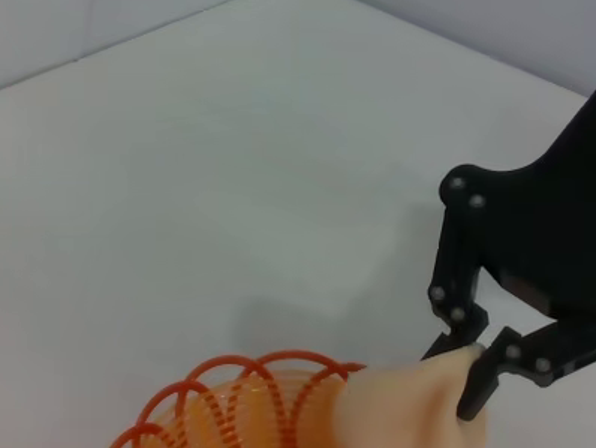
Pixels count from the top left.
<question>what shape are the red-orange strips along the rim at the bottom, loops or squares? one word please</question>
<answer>loops</answer>
<question>Give the depth of point (589, 221) relative to the camera. (Unit: millimeters) Tell me briefly.</question>
<answer>That's 313 mm.</answer>
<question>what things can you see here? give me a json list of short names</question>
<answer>["black gripper", "pale cream object", "orange looped basket or bowl", "light grey surface"]</answer>
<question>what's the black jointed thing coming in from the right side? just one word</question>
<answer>gripper</answer>
